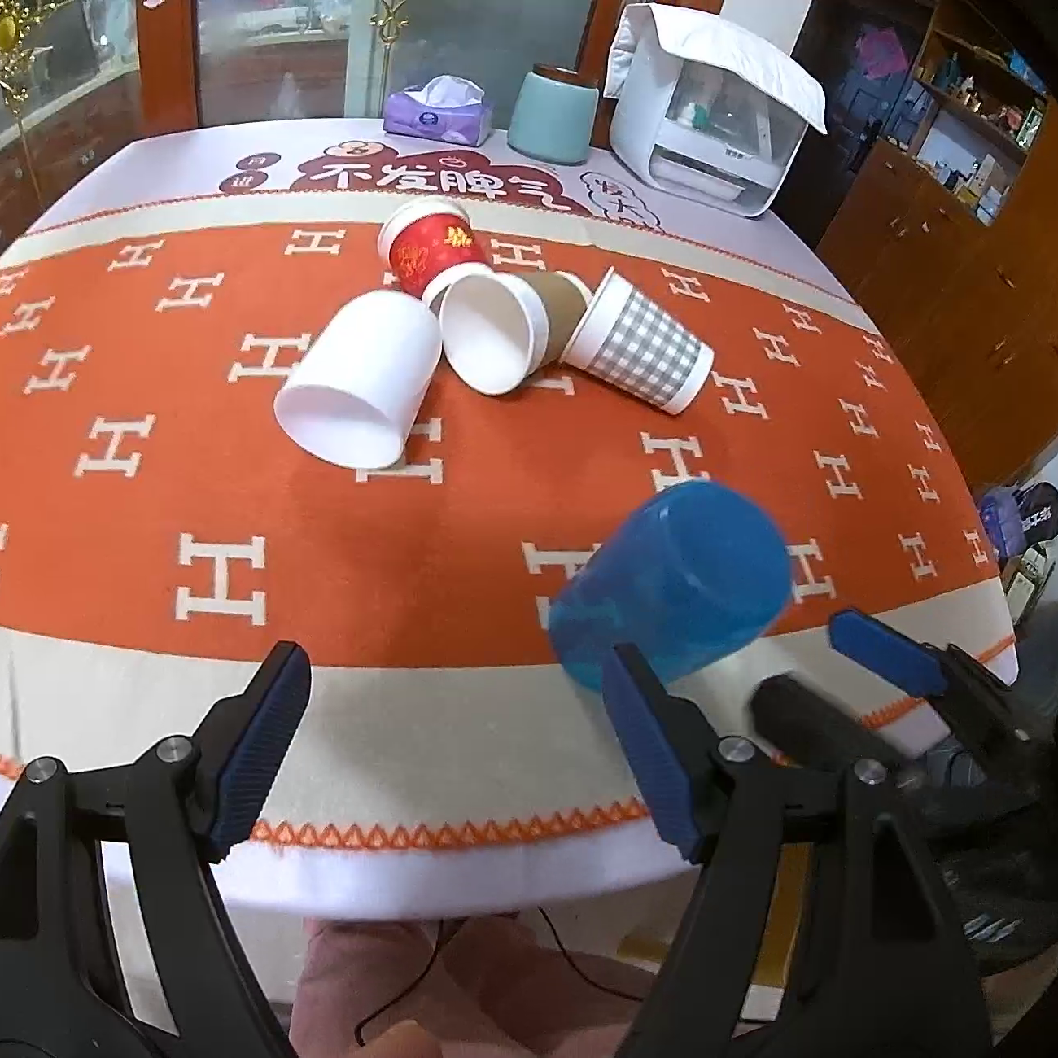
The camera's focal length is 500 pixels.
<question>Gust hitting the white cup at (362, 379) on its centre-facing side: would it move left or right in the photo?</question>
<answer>left</answer>
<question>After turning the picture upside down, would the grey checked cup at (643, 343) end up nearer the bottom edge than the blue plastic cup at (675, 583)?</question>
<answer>yes</answer>
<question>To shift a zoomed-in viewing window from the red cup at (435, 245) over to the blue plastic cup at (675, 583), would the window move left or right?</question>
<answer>right</answer>
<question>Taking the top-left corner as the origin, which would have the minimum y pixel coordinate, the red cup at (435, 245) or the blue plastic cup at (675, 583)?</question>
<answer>the red cup</answer>
